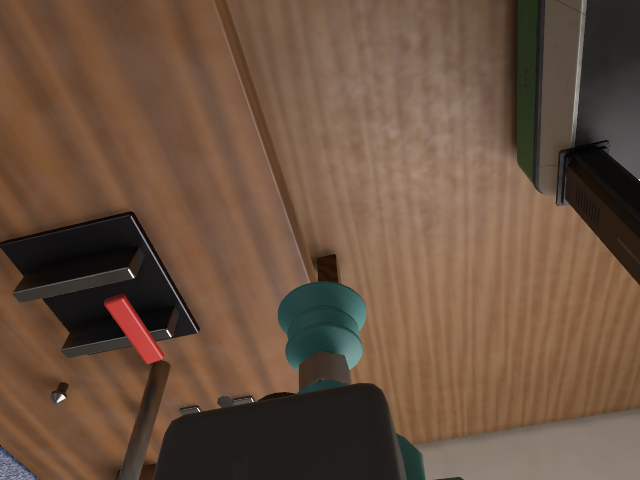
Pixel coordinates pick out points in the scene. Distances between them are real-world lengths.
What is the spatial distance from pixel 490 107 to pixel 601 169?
356 mm

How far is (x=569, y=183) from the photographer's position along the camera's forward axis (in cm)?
101.7

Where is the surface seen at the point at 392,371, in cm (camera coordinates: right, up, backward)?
(27.6, -50.1, -181.4)

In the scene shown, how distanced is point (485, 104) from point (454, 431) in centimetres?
147.0

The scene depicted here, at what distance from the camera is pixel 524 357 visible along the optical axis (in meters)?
1.792

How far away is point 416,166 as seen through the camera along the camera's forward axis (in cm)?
130.0

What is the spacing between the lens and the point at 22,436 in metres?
0.706

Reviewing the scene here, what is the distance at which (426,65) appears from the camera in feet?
3.742

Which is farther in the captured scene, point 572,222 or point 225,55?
point 572,222

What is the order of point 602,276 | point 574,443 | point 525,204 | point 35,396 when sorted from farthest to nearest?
point 574,443 > point 602,276 > point 525,204 > point 35,396

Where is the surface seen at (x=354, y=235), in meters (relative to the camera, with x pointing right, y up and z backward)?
(0.104, 0.014, -1.430)

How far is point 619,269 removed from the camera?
154.7 centimetres

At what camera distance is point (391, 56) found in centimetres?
112.5

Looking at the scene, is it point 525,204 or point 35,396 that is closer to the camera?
point 35,396

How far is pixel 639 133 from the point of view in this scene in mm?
991

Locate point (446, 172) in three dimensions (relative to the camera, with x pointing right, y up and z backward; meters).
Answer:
(0.349, 0.186, -1.314)

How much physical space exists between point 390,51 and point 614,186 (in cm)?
56.4

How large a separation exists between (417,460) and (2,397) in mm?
739

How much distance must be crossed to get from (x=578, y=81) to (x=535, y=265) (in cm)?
74.2

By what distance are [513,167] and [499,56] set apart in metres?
0.315

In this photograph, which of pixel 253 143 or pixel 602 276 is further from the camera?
pixel 602 276

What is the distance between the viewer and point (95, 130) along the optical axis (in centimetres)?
43.1

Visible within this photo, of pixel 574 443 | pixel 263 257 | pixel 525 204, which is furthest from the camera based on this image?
pixel 574 443
